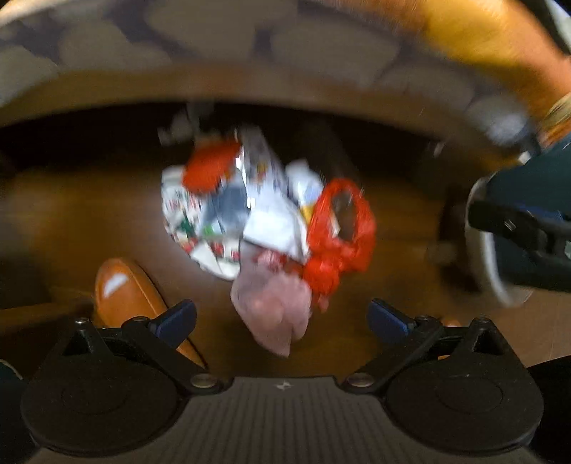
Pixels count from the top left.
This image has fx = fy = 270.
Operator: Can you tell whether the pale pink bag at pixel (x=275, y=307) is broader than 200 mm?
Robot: no
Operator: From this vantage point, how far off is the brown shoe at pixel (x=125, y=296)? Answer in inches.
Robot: Roughly 14 in.
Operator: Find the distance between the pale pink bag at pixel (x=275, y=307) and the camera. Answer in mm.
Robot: About 377 mm from the camera.
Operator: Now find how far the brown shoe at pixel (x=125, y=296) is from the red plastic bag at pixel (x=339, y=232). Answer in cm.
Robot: Roughly 34 cm.
